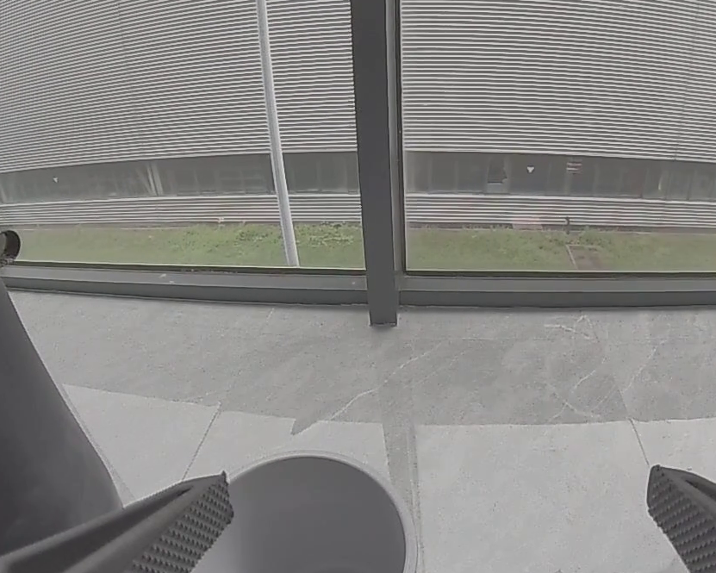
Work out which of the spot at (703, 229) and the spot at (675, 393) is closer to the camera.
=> spot at (675, 393)
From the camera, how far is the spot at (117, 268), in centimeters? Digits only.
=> 72.0
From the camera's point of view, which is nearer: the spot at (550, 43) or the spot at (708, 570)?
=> spot at (708, 570)
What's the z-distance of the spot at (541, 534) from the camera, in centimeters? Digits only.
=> 33.8
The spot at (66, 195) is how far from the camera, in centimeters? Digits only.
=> 67.9
